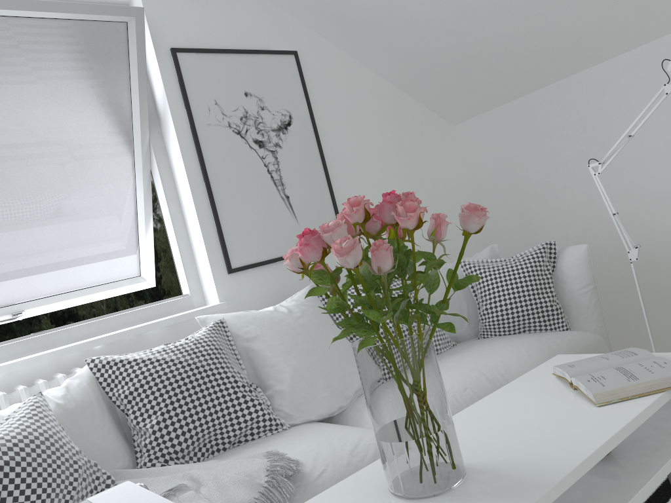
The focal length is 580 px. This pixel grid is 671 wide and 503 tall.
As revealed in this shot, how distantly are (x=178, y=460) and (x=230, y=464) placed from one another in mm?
290

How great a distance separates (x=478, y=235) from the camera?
12.5ft

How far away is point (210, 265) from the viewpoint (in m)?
2.63

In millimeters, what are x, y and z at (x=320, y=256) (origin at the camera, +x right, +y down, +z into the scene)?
(-29, 9, 1107)

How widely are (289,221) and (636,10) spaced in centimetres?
189

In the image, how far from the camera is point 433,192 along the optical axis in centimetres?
361

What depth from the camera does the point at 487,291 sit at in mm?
2649

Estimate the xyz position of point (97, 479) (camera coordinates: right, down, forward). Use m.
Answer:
(-0.66, 0.64, 1.62)

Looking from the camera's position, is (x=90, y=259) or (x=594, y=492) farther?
(x=90, y=259)

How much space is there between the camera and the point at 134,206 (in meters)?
2.80

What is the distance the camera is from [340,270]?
117 centimetres

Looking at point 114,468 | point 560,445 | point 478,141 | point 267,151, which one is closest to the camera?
point 560,445

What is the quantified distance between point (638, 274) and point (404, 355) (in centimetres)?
249

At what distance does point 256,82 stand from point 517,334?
1756mm

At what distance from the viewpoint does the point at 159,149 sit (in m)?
2.71

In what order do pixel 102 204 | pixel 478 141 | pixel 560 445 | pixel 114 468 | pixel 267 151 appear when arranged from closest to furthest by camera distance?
1. pixel 560 445
2. pixel 114 468
3. pixel 102 204
4. pixel 267 151
5. pixel 478 141

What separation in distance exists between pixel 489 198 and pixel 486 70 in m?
0.84

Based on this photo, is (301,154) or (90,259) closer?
(90,259)

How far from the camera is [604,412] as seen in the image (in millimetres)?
1301

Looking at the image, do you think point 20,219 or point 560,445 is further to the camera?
point 20,219

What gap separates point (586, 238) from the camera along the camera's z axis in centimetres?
329

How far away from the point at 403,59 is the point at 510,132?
2.62 feet

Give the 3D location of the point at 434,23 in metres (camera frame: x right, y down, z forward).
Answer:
(0.51, -1.17, 3.00)
